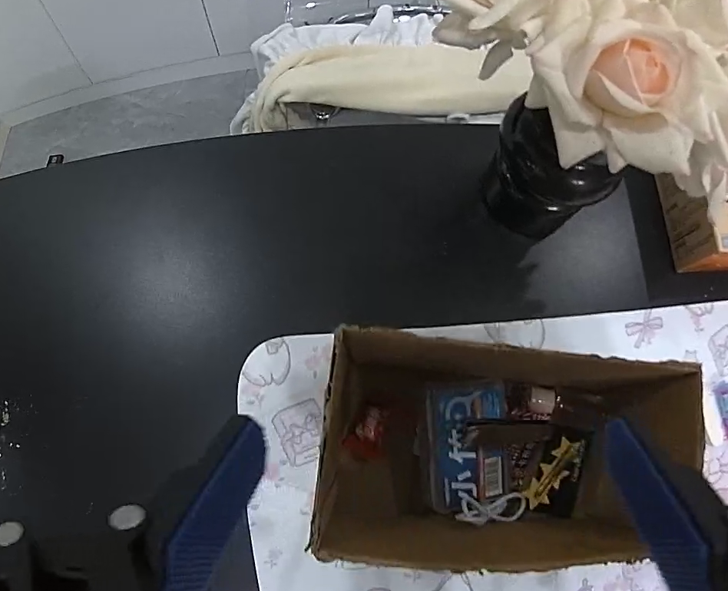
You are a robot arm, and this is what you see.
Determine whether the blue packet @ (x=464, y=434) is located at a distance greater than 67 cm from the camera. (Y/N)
N
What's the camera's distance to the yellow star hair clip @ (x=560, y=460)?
30.1 cm
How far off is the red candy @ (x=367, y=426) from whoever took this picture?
30.7 cm
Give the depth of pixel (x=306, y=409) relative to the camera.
33.2 cm
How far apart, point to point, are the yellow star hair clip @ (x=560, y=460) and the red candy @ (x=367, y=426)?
14.0 cm
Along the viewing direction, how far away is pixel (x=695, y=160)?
18.6 cm
